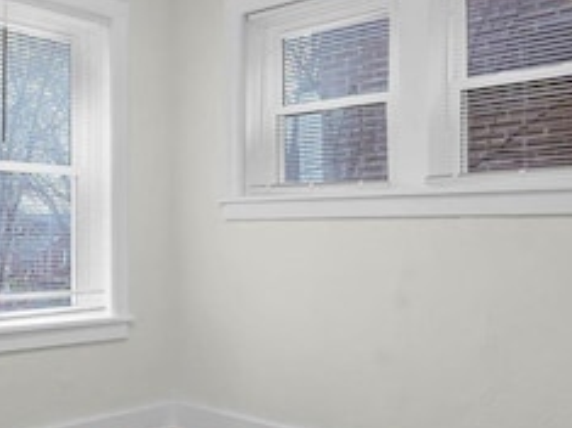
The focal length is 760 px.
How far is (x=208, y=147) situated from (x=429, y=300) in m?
1.46

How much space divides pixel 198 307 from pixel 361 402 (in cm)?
107

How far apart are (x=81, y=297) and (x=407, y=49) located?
195cm

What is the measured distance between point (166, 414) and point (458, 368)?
1.64 m

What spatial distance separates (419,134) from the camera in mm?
3577

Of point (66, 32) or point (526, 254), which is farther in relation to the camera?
point (66, 32)

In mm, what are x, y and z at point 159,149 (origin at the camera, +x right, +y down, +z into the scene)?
(-719, -363, 4281)

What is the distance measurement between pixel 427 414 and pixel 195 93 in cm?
206

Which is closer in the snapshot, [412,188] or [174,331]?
[412,188]

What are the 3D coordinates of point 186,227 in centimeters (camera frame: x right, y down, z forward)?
(-57, 8, 430)

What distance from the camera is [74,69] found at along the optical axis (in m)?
3.93

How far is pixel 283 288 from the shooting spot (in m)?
3.91

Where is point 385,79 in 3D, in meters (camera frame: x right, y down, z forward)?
(0.41, -0.60, 3.74)

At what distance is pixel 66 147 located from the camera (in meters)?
3.87

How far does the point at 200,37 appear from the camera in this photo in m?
4.29

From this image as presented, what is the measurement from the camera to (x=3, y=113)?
3.49 m

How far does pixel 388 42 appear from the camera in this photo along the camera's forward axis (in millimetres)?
3739

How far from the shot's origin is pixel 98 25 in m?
3.99

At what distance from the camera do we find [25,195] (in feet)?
11.8

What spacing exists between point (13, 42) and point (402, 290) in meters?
2.15
